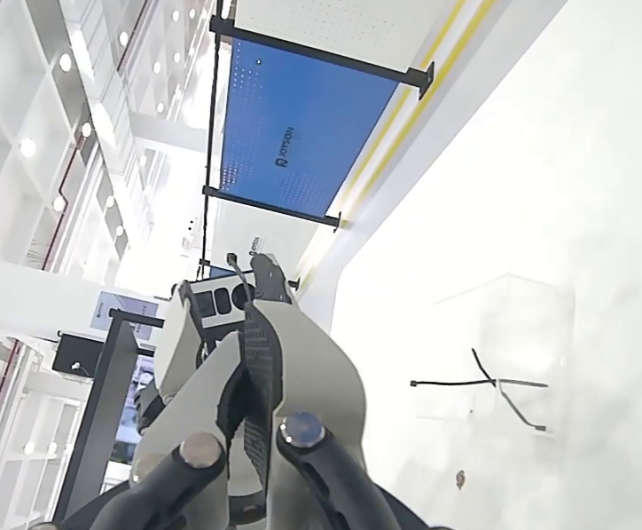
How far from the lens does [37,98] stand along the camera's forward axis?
4058 mm

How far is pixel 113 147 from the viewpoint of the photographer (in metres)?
5.03

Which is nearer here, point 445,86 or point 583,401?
point 583,401

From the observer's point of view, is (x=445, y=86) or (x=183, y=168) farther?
(x=183, y=168)

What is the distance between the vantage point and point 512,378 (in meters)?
0.31

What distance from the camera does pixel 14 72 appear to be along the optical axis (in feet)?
11.94

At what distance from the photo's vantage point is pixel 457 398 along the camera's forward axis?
0.37m

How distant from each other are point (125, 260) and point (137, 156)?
1359 millimetres

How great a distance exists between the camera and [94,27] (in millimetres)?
4372

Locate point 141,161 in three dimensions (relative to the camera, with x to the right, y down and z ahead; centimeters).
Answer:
(-235.4, -129.6, 548.0)

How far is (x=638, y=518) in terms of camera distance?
0.20m

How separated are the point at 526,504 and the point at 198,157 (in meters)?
5.78

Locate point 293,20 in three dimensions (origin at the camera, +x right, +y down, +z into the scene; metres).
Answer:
(-0.127, -1.060, 1.986)

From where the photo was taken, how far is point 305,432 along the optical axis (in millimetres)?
80

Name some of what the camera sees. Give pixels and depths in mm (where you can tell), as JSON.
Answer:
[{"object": "small brown scrap", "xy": [460, 479], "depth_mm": 335}, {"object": "thin black zip tie", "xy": [238, 272]}, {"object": "clear shallow box", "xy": [507, 301]}]

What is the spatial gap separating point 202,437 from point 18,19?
4.88m

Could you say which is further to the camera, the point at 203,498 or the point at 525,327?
the point at 525,327

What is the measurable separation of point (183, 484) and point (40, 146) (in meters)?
5.25
